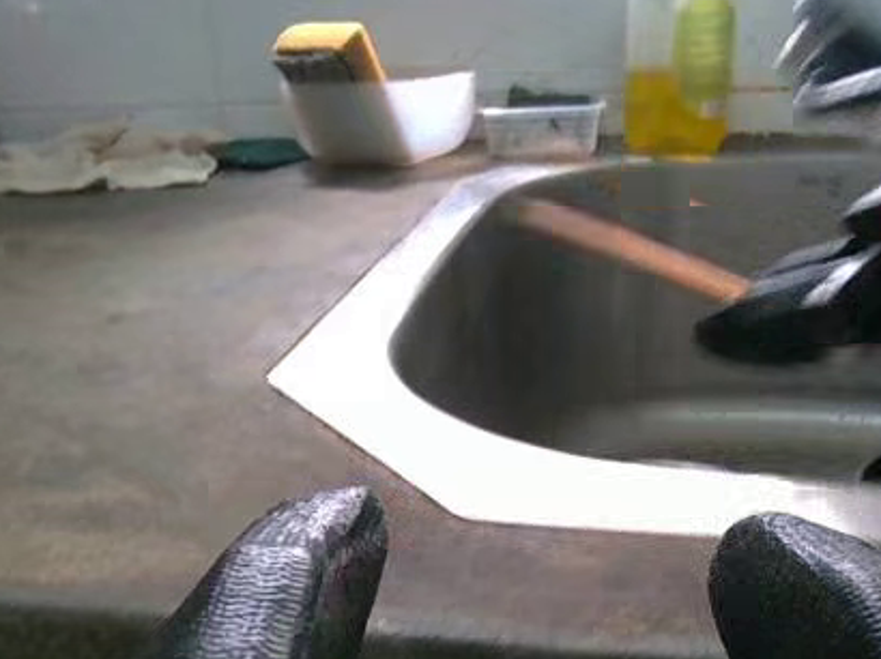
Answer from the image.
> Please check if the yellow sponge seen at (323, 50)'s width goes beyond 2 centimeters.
Yes.
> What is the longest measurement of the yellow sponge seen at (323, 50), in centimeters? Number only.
6.5
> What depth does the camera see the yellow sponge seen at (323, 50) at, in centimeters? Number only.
52.1
